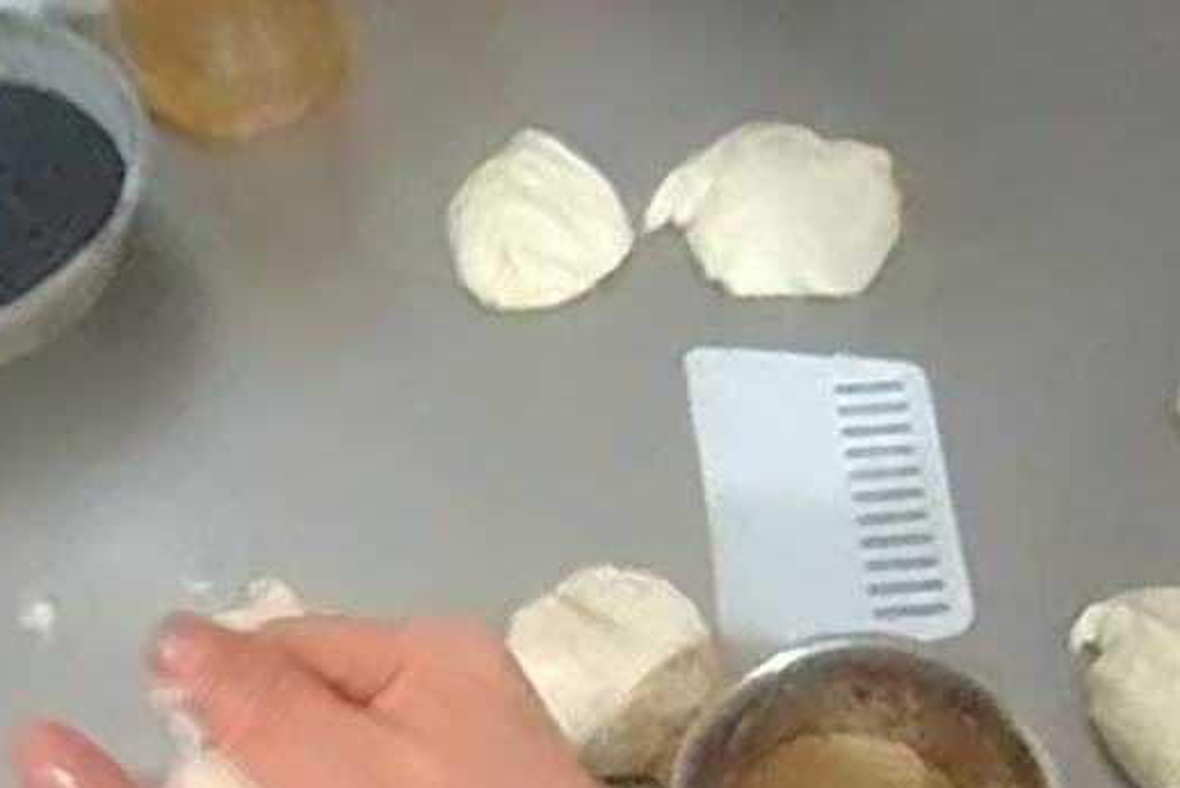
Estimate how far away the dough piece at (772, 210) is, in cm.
74.1
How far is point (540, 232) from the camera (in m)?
0.723
